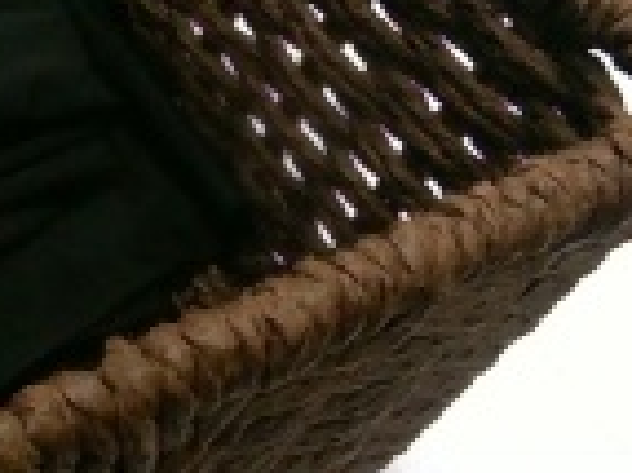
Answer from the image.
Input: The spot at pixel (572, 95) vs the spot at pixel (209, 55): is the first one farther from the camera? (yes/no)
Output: no
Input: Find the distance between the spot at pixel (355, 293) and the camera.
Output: around 0.090 meters
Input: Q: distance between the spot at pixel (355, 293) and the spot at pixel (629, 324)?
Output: around 0.186 meters
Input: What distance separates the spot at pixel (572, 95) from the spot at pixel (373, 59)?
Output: around 0.041 meters
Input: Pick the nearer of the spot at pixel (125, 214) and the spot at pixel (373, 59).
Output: the spot at pixel (373, 59)
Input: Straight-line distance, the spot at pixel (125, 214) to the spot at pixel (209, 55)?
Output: around 0.041 meters
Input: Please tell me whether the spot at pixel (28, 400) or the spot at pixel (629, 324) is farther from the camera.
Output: the spot at pixel (629, 324)
